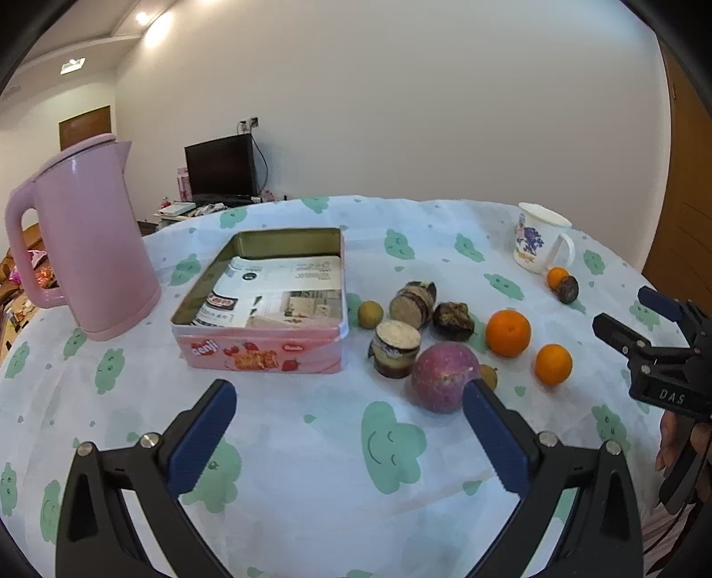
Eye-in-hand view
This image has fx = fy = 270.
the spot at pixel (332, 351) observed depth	20.4 cm
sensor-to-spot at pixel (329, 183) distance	150.0 cm
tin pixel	(262, 311)
